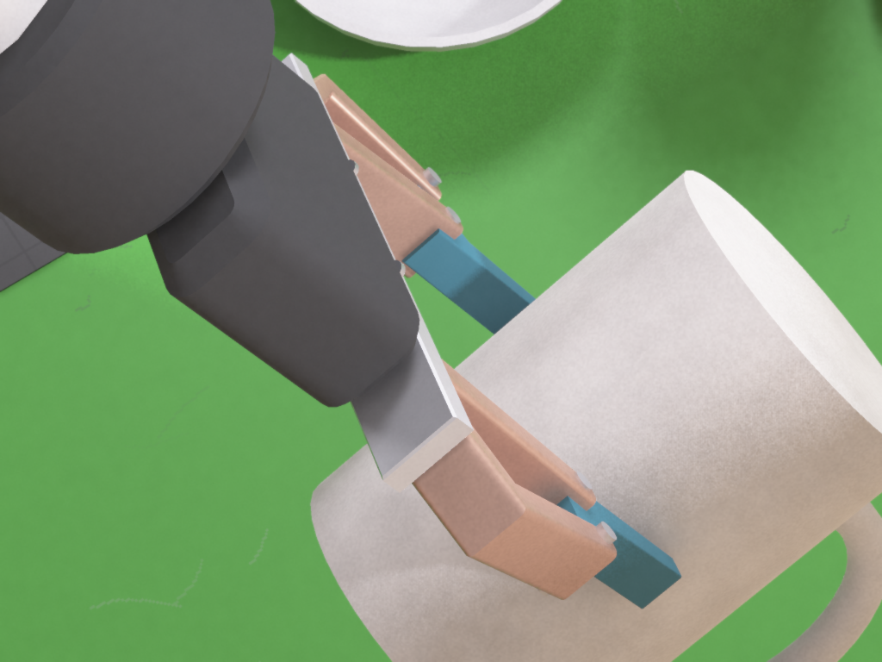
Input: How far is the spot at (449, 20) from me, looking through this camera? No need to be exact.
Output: 90 cm.
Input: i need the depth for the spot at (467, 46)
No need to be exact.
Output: 88 cm.
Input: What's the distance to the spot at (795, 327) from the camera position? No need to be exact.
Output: 64 cm.
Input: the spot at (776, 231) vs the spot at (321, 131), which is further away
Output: The spot at (776, 231).
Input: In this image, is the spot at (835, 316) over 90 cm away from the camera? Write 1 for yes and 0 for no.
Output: 0
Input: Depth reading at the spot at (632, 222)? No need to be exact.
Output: 66 cm.
